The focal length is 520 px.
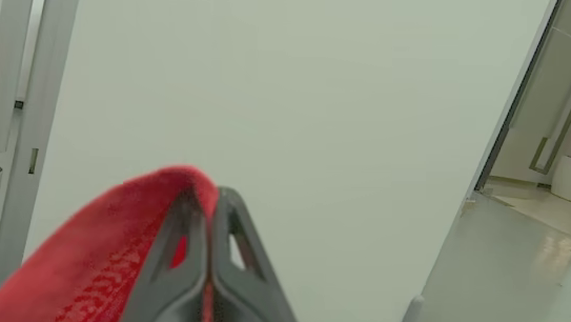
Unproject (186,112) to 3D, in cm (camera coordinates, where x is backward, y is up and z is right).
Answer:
(-73.3, 7.2, -14.3)

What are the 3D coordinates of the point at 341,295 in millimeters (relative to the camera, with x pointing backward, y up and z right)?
(-1127, -287, 115)

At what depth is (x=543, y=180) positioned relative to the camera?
14.636ft

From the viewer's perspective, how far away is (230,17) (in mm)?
724

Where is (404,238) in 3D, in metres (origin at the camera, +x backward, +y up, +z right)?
(-1.189, -0.171, 0.255)

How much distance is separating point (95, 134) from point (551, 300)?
2.288 meters

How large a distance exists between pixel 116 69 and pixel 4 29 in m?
0.147

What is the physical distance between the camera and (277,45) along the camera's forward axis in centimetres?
79.1

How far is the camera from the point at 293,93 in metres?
0.846

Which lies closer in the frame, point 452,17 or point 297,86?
point 297,86

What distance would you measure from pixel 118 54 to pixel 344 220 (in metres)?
0.575

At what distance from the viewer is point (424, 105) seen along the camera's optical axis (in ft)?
3.467

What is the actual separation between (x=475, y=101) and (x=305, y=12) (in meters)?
0.516

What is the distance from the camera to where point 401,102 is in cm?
101.6

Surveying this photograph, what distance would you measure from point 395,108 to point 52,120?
25.10 inches

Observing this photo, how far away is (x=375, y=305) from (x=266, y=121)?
60.4 cm

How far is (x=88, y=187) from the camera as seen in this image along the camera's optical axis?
0.675 m

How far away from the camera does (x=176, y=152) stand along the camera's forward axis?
0.743 metres

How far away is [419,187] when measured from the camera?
115.3cm
